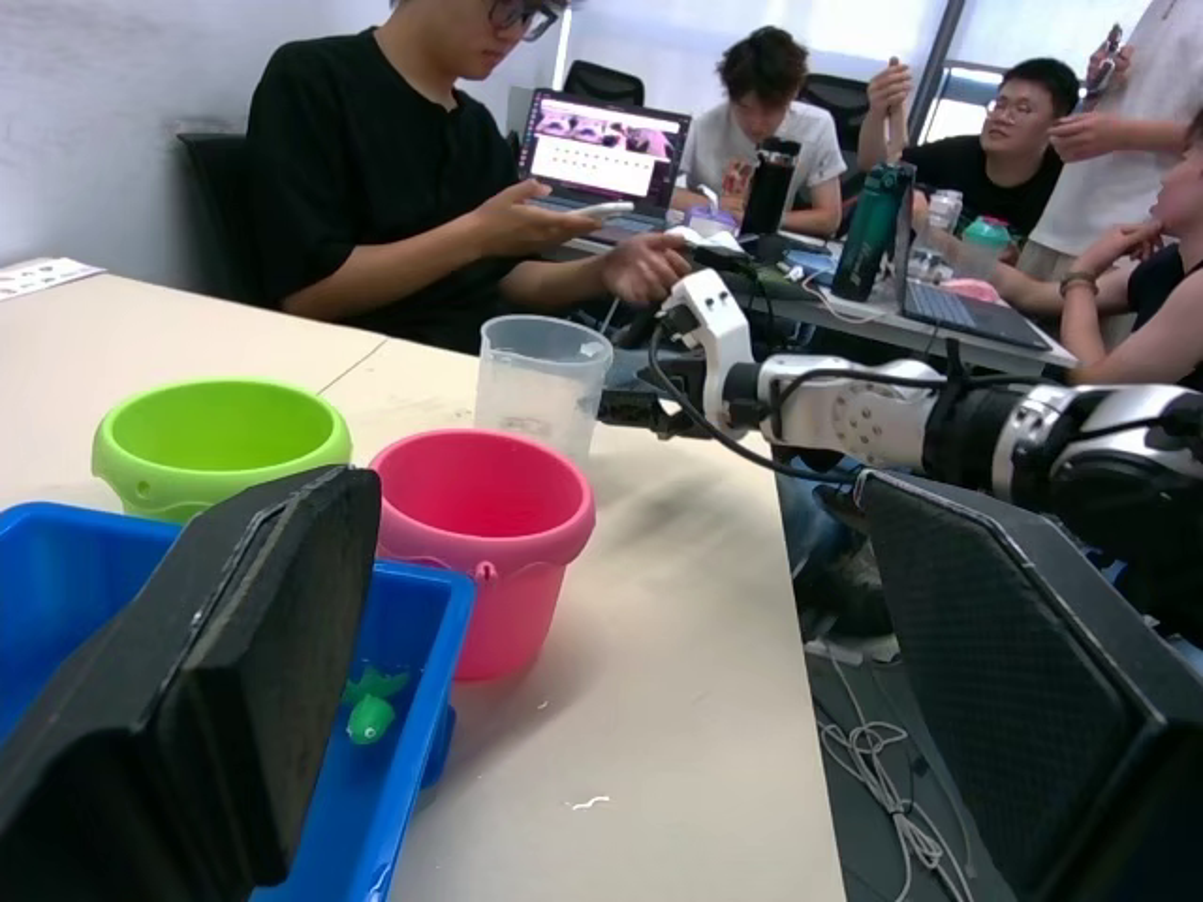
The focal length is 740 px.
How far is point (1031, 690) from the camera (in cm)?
6.4
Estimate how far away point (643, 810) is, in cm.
32.7
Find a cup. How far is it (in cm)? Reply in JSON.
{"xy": [546, 365], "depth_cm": 49.0}
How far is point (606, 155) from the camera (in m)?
1.409
